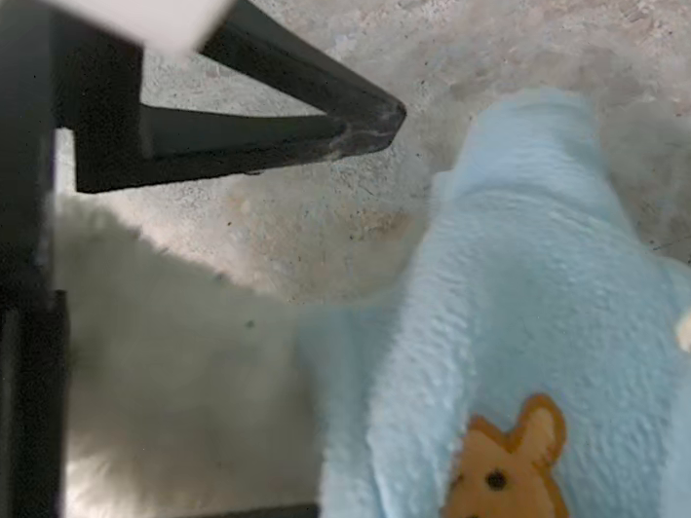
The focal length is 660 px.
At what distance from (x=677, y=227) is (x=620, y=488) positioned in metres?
0.136

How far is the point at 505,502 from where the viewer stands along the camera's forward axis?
0.099 metres

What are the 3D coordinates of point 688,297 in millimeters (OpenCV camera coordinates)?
(62, 6, 118)

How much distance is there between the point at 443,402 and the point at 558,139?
71 mm

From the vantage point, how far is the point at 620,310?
0.378 feet

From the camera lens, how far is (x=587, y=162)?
141 mm

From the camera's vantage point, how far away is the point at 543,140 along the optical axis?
145mm

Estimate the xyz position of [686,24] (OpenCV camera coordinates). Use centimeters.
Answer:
(12.2, -7.8, 23.2)

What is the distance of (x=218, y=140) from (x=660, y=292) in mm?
100

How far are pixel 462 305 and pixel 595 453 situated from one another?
0.030 metres

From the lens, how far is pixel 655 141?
224 mm

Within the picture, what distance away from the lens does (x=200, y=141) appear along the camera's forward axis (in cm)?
15.6

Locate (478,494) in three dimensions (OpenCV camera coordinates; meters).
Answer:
(0.020, 0.033, 0.099)

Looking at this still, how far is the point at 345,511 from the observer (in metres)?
0.089

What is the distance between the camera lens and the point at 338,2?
0.308 meters

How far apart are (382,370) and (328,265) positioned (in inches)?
6.27

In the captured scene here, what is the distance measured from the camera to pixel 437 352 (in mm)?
104
